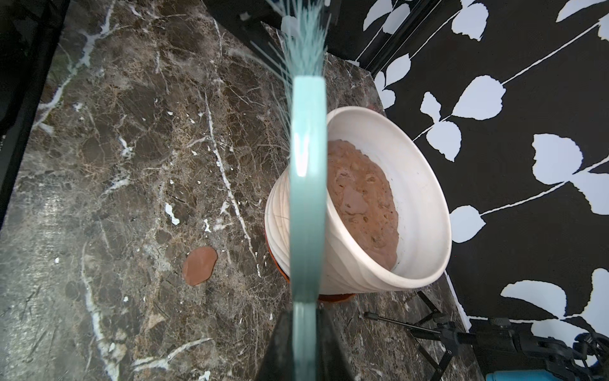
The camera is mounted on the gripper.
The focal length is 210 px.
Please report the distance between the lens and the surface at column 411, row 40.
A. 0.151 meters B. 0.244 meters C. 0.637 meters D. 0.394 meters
C
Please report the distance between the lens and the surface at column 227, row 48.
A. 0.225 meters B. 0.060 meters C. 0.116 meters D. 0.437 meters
D
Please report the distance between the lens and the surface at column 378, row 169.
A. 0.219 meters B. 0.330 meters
B
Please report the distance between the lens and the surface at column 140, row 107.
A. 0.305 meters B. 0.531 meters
A
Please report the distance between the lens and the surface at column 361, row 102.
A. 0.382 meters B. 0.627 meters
B
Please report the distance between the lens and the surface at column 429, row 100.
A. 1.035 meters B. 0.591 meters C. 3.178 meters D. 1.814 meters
B
